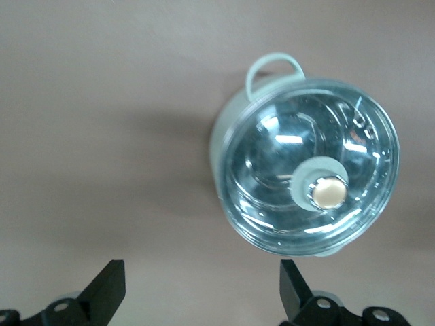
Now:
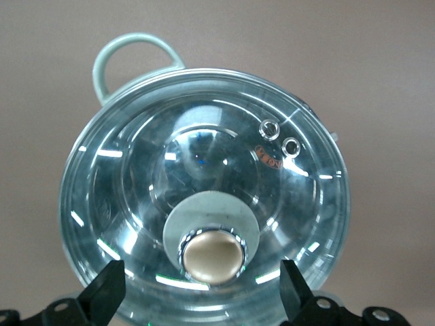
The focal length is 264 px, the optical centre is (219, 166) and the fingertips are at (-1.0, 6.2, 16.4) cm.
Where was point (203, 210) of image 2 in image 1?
[319, 167]
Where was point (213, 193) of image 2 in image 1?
[323, 156]
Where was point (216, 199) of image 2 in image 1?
[325, 160]
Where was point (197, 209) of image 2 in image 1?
[315, 166]
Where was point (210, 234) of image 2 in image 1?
[329, 179]
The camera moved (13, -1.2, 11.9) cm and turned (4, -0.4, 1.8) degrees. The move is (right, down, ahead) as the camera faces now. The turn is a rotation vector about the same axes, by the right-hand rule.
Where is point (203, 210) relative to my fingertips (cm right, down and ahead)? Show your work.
Match in image 1: (319, 167)
Lens distortion: small
Corrected for the turn = (319, 167) rotated by (-4, 0.4, -1.8) degrees = (322, 182)
Shift in x = 322 - 203 = 119 px
Pixels from centre = 322 - 219 = 103 px
Depth = (focal length × move right - pixels from centre × move ahead) / shift = (264 × 13 - 103 × 11.9) / 119 = (3432 - 1225.7) / 119 = 2206.3 / 119 = 18.5 cm
Right of the camera = (x - centre x) × depth / focal length = (203 - 219) × 18.5 / 264 = -1.1 cm
Down from the camera = (y - centre y) × depth / focal length = (210 - 166) × 18.5 / 264 = 3.1 cm
Offset = (right, down, depth) - fingertips = (-1.1, 3.1, 18.5) - (-1.0, 6.2, 16.4) = (-0.1, -3.1, 2.1) cm
Between the fingers? no
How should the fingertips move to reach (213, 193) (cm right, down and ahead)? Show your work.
Match in image 1: (323, 156)
Lens distortion: small
Corrected for the turn = (323, 156) rotated by (-4, 0.4, -1.8) degrees = (325, 171)
Shift in x = 325 - 213 = 112 px
Pixels from centre = 325 - 219 = 106 px
Depth = (focal length × move right - pixels from centre × move ahead) / shift = (264 × 13 - 106 × 11.9) / 112 = (3432 - 1261.4) / 112 = 2170.6 / 112 = 19.4 cm
Right of the camera = (x - centre x) × depth / focal length = (213 - 219) × 19.4 / 264 = -0.4 cm
Down from the camera = (y - centre y) × depth / focal length = (193 - 166) × 19.4 / 264 = 2.0 cm
Offset = (right, down, depth) - fingertips = (-0.4, 2.0, 19.4) - (-1.0, 6.2, 16.4) = (0.6, -4.2, 3.0) cm
Between the fingers? no
